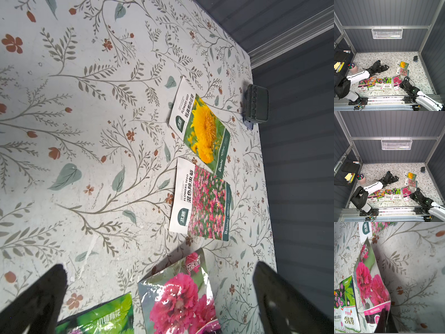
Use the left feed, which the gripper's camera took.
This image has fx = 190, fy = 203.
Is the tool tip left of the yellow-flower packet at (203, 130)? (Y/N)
Y
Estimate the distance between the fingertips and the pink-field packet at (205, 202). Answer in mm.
263 mm
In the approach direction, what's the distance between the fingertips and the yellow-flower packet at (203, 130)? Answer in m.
0.295 m
